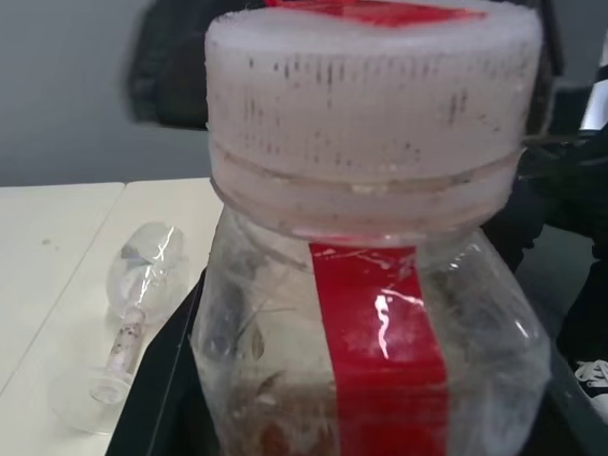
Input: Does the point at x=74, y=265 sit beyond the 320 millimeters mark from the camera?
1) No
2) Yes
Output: 2
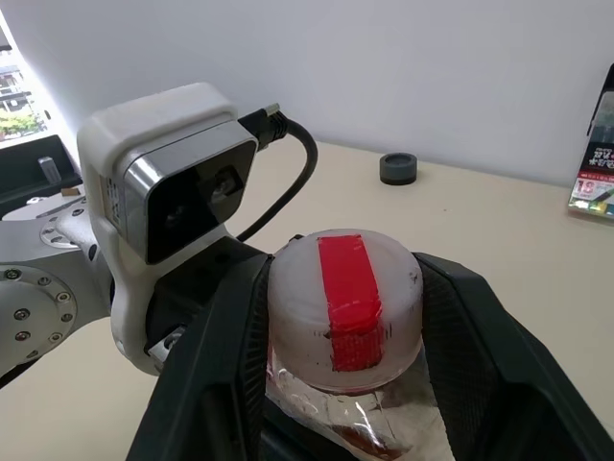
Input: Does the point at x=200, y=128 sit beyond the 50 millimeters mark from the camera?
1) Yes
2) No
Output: 1
